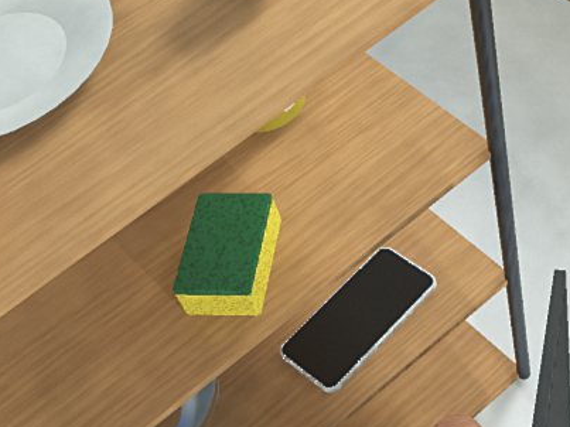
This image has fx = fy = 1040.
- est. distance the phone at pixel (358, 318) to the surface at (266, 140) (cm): 20.4
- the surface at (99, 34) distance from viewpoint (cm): 72.2
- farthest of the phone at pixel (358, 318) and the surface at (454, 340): surface at (454, 340)
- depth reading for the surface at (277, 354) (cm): 100.2
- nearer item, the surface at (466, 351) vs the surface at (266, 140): surface at (266, 140)
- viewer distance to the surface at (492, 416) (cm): 112.0
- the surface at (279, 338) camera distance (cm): 101.3
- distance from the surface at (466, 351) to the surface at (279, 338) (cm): 26.6
